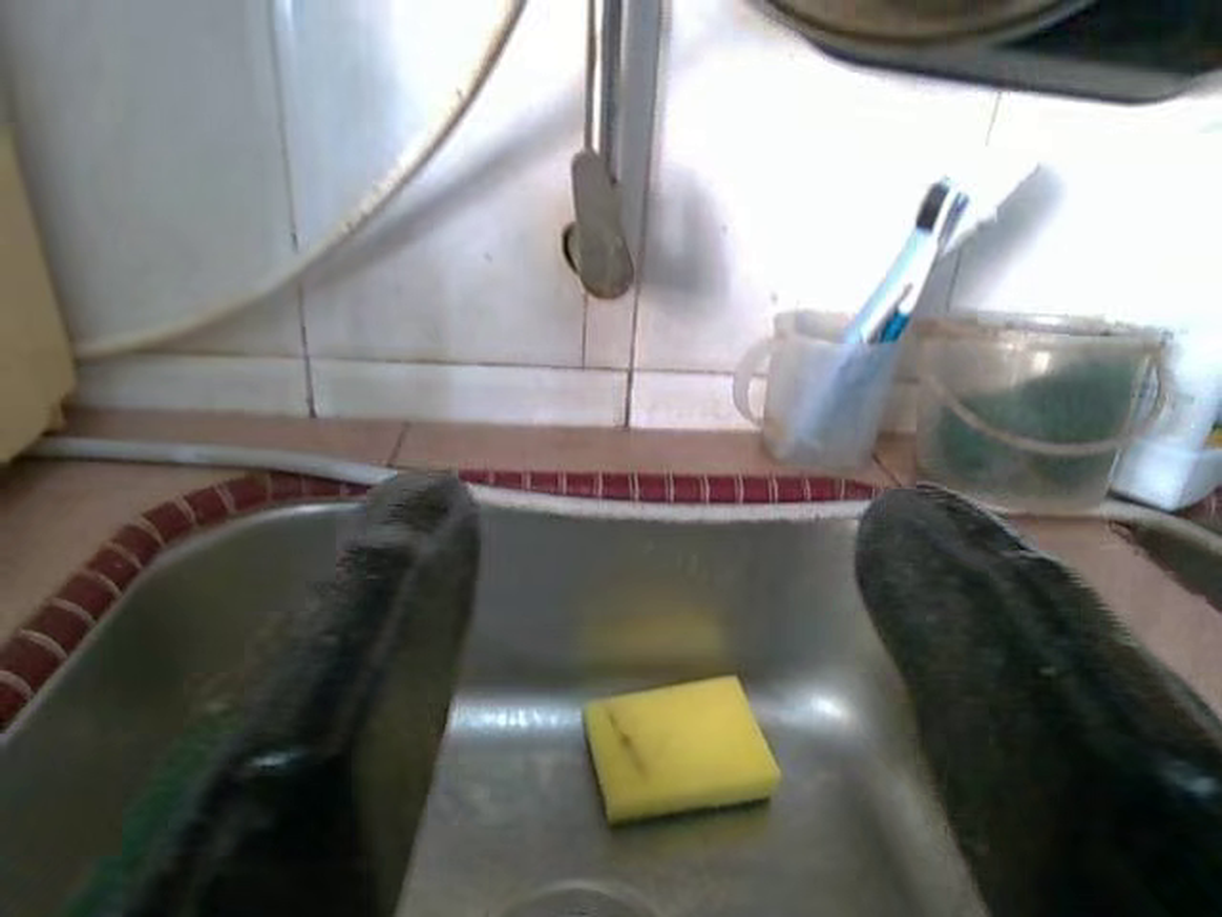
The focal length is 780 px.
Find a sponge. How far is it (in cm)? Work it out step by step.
Position in the image: (682, 747)
Endpoints: (592, 767), (764, 735)
Size in the image = √((764 − 592)² + (767 − 735)²) = 175 px
Real size ≈ 9.6 cm
Depth = focal length × real size ÷ size in the image = 780 × 9.6 ÷ 175 = 42.8 cm
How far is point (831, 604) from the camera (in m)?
0.434
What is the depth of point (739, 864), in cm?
38.9
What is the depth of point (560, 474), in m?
0.416
